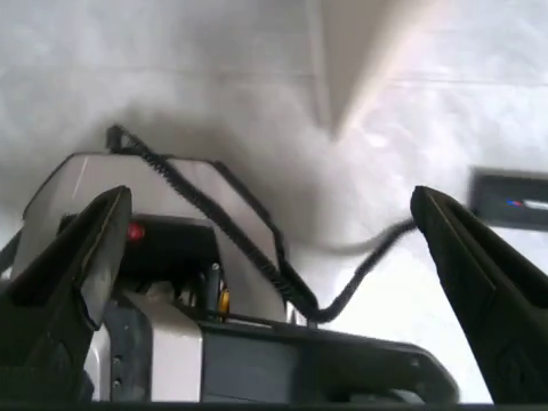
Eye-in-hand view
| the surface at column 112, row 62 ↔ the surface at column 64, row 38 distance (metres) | 0.132 |
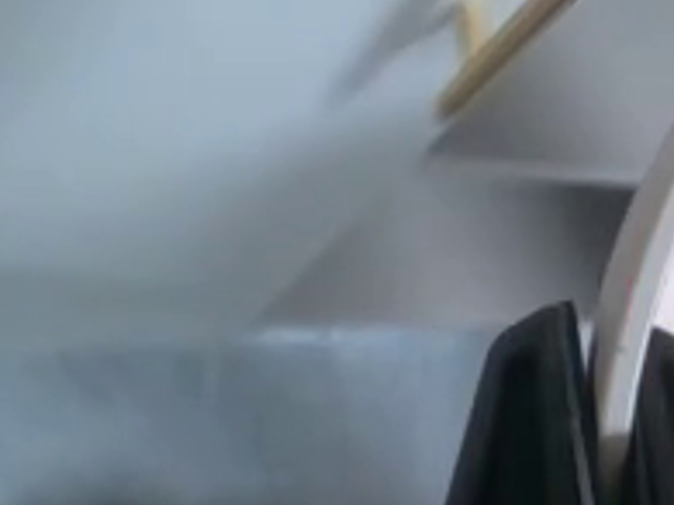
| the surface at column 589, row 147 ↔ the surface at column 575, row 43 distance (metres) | 0.060 |
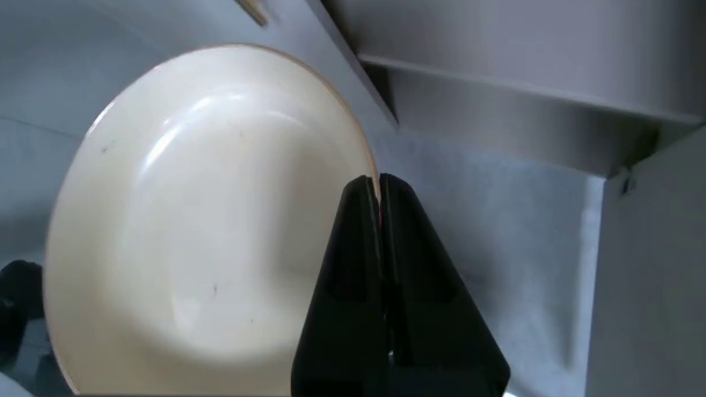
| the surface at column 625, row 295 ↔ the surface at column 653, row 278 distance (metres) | 0.085 |
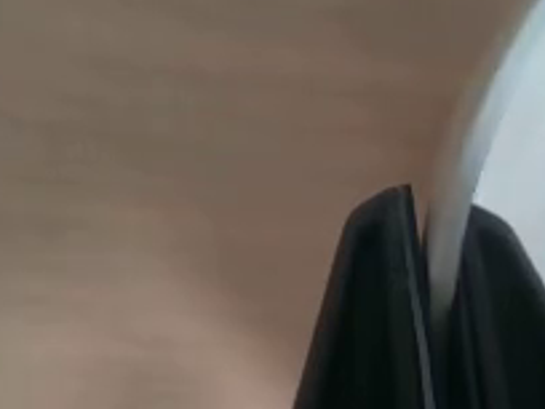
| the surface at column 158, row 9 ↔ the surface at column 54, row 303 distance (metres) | 0.062 |
